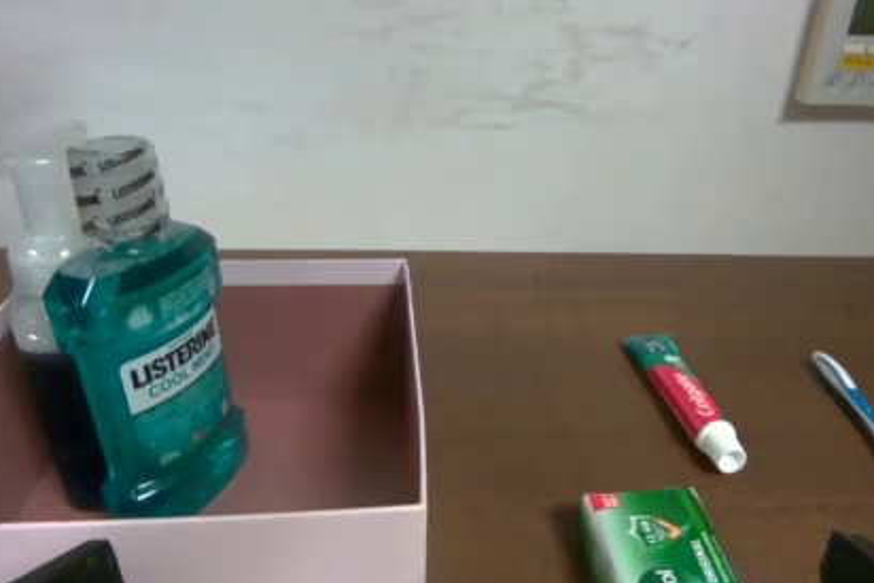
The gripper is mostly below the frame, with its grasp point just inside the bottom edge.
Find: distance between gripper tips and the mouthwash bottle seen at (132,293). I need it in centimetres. From the end effector fingertips to the mouthwash bottle seen at (132,293) it is 21.2 cm.
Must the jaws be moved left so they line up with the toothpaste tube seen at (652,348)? No
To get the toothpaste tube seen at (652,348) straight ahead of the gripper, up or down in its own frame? In gripper coordinates, the vertical direction toward the toothpaste tube seen at (652,348) is down.
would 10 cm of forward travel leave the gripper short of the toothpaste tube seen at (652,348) Yes
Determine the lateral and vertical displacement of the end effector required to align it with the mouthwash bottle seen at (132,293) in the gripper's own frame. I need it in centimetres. To line the gripper up with the mouthwash bottle seen at (132,293) in its own frame, it should move 12.4 cm to the left and 2.6 cm down.
